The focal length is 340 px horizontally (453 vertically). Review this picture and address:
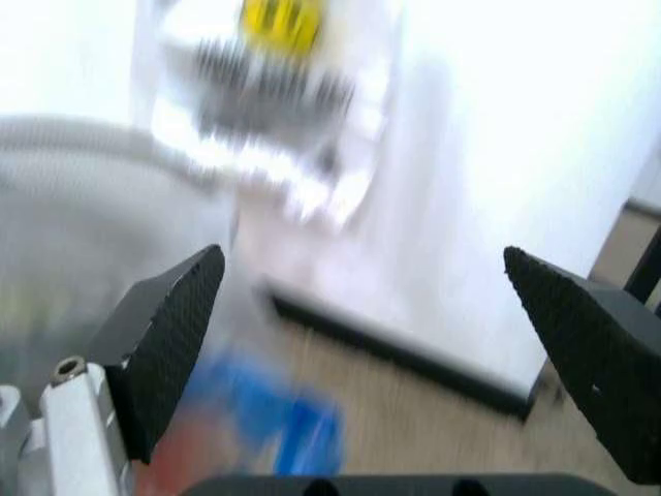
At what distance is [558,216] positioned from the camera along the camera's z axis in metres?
0.468

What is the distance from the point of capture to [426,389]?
1.806ft

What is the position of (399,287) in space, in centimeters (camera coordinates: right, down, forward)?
(12.2, 4.6, 55.7)

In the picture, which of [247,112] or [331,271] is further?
[331,271]

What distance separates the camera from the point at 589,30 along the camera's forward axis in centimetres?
39.5

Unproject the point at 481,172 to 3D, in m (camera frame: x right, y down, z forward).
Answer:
(0.221, -0.084, 0.472)

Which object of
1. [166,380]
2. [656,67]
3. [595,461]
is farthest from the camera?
[595,461]

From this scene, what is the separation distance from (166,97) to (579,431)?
0.773 meters

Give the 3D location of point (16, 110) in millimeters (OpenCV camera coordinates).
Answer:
(-567, -193, 607)

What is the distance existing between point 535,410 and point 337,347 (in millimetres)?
356

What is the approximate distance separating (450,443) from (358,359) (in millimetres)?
167

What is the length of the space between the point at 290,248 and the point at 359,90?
0.803ft

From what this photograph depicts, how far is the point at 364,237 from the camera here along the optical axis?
1.778 feet

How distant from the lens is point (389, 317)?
57.8 centimetres

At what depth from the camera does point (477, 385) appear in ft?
1.901

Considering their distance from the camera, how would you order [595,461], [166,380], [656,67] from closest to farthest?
[166,380] < [656,67] < [595,461]

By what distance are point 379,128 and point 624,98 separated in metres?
0.308

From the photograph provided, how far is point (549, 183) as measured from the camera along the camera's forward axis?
457mm

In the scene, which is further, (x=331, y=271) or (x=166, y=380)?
(x=331, y=271)

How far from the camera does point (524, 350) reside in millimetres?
544

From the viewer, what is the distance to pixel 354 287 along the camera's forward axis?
575 mm

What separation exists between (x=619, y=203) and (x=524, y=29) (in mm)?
221

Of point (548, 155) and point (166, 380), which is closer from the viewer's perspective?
point (166, 380)
